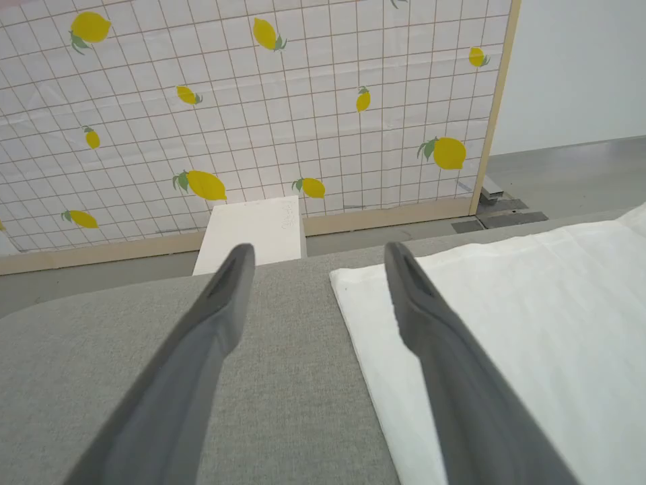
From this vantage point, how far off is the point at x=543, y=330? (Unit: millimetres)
Roughly 249 mm
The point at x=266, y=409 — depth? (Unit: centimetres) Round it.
Roughly 22 cm
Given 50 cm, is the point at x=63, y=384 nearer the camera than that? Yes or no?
Yes
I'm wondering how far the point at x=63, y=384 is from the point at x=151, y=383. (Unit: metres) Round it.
Roughly 0.27 m
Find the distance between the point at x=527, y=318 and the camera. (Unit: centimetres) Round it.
Roughly 26 cm
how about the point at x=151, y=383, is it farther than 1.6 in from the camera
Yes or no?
Yes
